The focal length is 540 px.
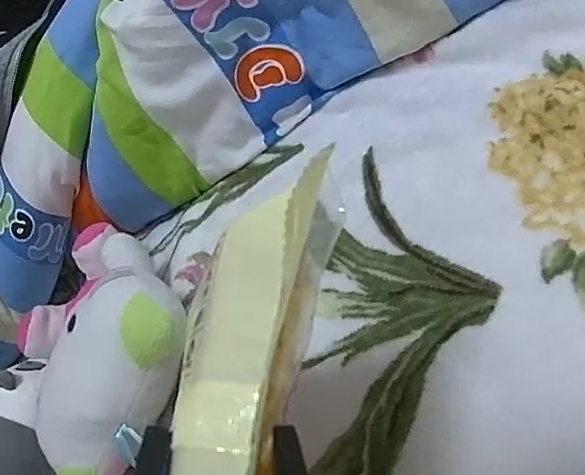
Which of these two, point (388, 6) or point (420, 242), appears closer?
point (420, 242)

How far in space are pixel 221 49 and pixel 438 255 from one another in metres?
0.180

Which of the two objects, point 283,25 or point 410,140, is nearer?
point 410,140

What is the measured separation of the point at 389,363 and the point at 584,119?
13.4 centimetres

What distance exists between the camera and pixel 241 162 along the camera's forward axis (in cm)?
35.9

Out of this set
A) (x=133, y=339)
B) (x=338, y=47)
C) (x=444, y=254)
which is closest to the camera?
(x=444, y=254)

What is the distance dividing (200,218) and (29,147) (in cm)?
14.8

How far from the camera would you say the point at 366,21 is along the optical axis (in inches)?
11.07

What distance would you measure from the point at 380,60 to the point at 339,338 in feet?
0.522

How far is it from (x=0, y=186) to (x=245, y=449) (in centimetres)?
38.7

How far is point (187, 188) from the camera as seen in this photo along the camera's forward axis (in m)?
0.385

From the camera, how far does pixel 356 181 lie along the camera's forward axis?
283mm

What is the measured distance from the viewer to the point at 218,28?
0.994 ft

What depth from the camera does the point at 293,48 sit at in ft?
1.020

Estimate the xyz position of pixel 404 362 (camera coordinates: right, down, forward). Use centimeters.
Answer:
(4.6, 5.0, 21.3)

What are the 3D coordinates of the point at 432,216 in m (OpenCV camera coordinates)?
(0.063, -0.010, 0.238)

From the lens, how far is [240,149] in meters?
0.355

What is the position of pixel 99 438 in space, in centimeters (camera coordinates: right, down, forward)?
(-10.0, 10.5, 25.7)

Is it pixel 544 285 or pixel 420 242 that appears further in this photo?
pixel 420 242

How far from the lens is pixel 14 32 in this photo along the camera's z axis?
1.252 ft

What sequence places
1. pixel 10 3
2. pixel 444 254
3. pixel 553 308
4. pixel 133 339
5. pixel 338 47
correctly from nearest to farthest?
pixel 553 308
pixel 444 254
pixel 133 339
pixel 338 47
pixel 10 3

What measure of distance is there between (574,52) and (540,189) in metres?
0.075

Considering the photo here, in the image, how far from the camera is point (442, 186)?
0.243m
